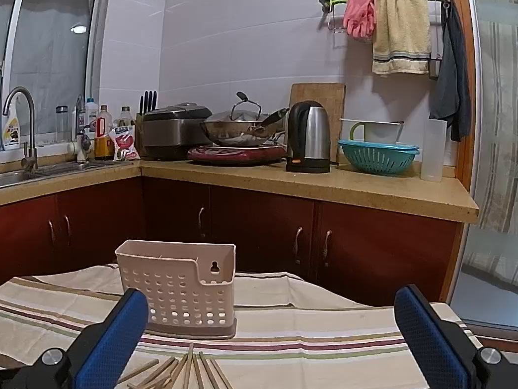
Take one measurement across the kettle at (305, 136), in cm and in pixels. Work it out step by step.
True size ≈ 13.8 cm
Endpoints: (287, 136), (330, 136)
Size in the image = 330 - 287 = 43 px
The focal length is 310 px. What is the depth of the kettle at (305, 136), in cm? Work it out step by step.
Depth = focal length * true size / size in the image = 310 * 13.8 / 43 = 99.5 cm
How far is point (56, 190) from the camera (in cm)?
79.2
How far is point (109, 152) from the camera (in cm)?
129.7
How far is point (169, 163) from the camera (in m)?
1.136
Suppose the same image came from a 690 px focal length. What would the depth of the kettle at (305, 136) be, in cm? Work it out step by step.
Depth = focal length * true size / size in the image = 690 * 13.8 / 43 = 221.4 cm
